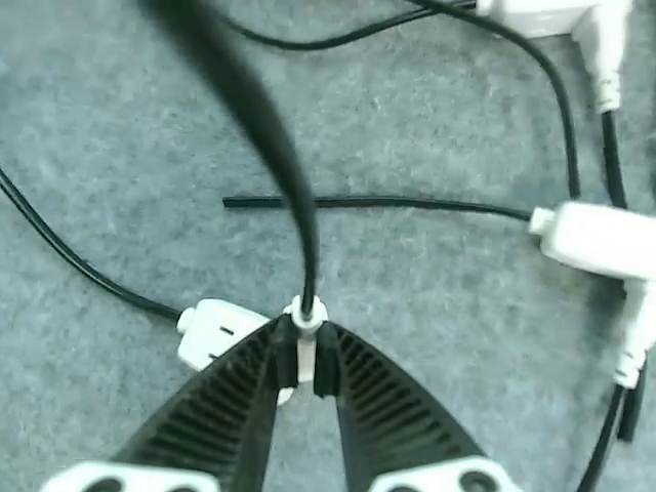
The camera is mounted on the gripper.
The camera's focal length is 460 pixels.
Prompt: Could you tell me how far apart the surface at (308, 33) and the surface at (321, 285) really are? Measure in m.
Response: 0.115 meters

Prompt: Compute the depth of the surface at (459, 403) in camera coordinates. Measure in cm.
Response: Somewhere near 18.6 centimeters.

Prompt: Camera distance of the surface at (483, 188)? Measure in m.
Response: 0.194 meters.

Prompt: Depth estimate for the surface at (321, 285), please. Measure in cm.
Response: 19.9 centimeters, roughly.

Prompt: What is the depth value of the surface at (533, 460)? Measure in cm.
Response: 18.0 centimeters from the camera.

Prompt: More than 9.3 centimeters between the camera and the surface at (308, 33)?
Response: Yes

